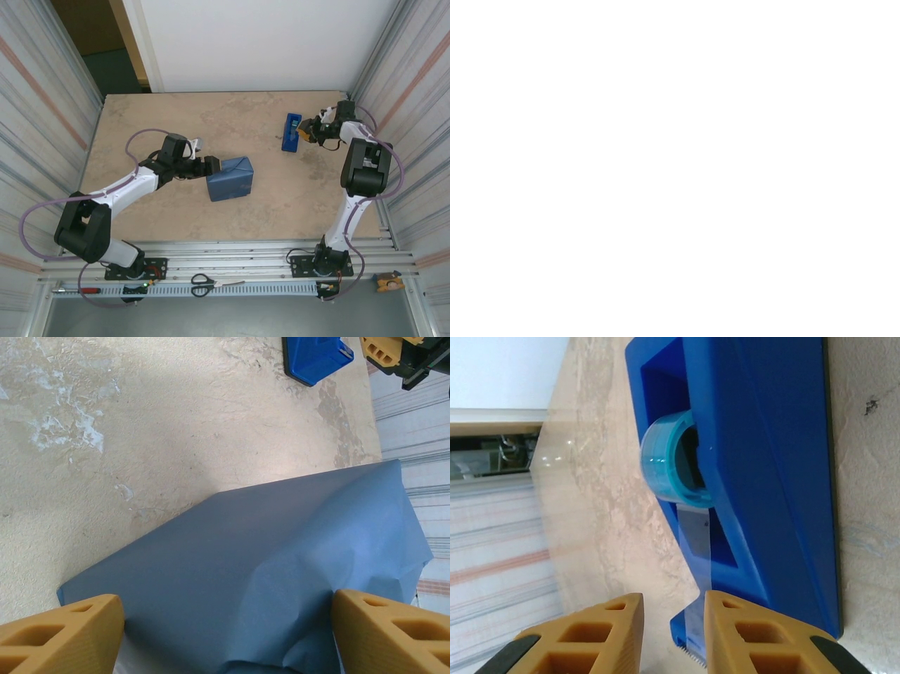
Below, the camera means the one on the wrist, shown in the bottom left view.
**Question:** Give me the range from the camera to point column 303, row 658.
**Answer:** 8.0 cm.

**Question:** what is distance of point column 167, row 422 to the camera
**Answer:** 22.8 cm.

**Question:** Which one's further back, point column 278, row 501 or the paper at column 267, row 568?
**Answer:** Point column 278, row 501.

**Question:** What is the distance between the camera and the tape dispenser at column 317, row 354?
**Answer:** 32.2 cm.

